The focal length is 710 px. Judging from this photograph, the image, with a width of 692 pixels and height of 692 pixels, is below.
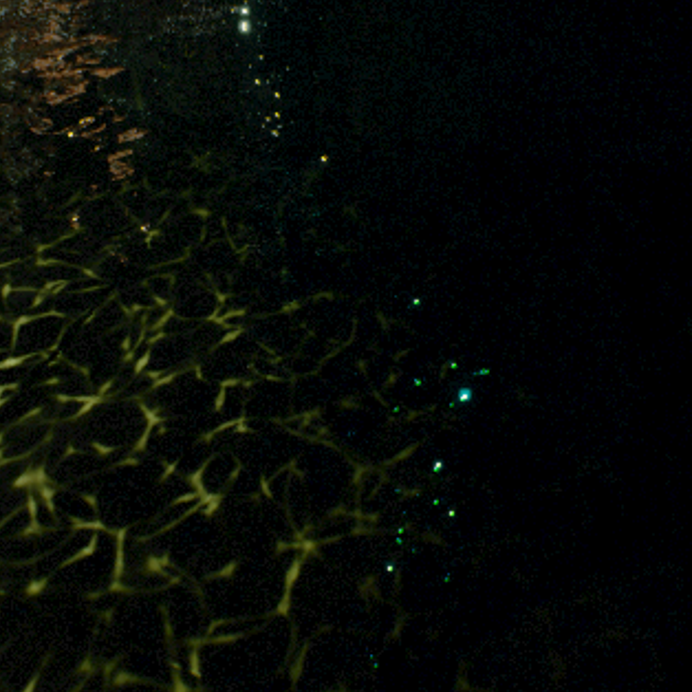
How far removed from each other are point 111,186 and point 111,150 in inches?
31.3

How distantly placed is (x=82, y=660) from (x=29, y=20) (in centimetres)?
984

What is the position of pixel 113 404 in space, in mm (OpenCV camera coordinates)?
(-2705, 654, 7971)

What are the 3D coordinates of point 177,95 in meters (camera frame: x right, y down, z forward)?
(-2.77, -4.08, 10.76)

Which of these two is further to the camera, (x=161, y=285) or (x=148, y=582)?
(x=161, y=285)

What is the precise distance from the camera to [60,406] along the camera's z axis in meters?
7.76

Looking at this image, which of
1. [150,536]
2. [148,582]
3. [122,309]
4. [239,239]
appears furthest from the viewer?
[239,239]

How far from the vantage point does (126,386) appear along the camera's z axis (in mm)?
8170

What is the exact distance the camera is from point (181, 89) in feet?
35.0

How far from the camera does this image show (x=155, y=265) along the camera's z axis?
9601 mm

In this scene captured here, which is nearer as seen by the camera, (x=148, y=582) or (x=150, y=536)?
(x=148, y=582)

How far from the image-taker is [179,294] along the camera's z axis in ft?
30.6

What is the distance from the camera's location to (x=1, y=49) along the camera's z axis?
10955 mm

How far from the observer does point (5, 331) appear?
27.2 feet

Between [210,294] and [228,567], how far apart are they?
380cm

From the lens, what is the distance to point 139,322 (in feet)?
29.1

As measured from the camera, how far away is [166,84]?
35.0 feet

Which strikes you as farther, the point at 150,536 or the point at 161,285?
the point at 161,285

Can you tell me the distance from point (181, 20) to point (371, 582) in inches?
317

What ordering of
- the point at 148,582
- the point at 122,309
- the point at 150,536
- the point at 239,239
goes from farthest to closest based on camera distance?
the point at 239,239 → the point at 122,309 → the point at 150,536 → the point at 148,582

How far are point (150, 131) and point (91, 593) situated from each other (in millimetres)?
7543

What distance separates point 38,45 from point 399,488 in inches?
371

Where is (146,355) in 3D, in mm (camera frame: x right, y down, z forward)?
(-2499, 108, 8539)
